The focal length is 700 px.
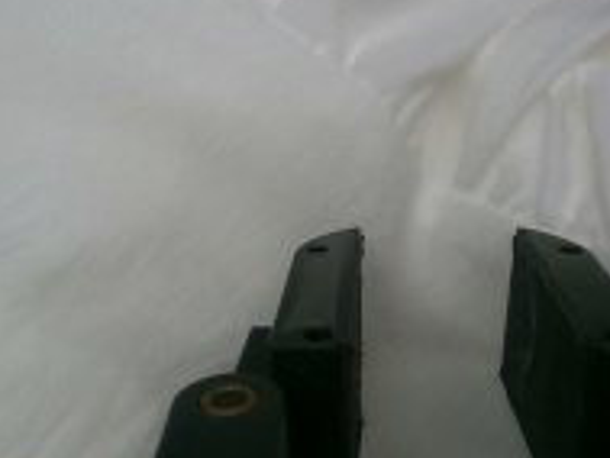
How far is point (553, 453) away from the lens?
0.080 meters

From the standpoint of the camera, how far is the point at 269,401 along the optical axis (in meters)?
0.069

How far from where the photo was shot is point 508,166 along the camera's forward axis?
0.567ft

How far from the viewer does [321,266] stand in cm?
9.6

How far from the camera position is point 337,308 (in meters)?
0.084

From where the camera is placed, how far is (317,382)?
0.251 feet

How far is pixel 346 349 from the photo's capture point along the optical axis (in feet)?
0.253

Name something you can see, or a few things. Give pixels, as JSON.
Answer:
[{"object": "cloth", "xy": [8, 166]}]

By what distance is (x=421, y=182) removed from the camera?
17.9cm
